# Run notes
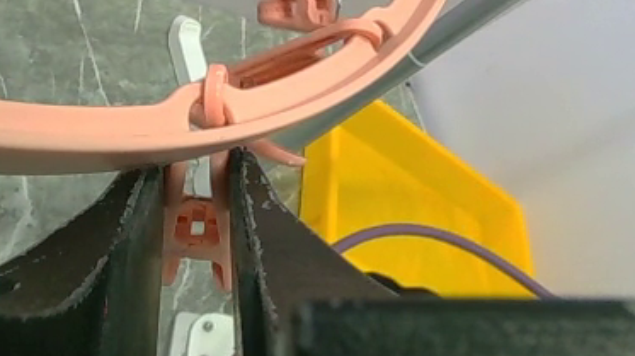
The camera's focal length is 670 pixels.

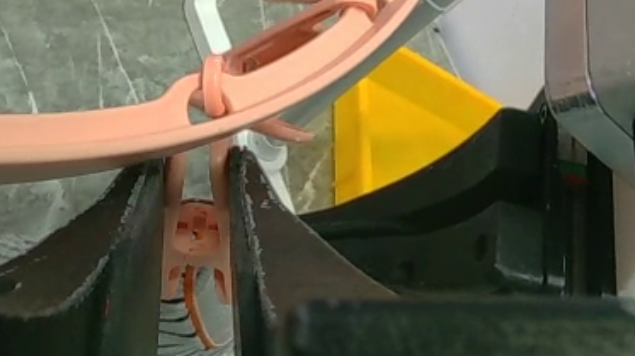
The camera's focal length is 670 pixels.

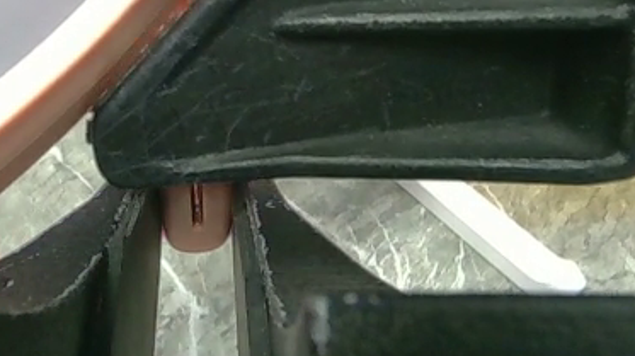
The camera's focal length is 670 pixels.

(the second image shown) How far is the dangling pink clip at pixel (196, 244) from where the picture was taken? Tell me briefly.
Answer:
Maybe 15.6 centimeters.
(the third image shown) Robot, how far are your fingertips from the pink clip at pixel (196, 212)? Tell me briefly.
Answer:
About 4.6 centimeters straight-line.
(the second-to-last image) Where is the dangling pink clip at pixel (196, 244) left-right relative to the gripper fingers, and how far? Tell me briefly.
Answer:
Close to 0.1 centimeters left.
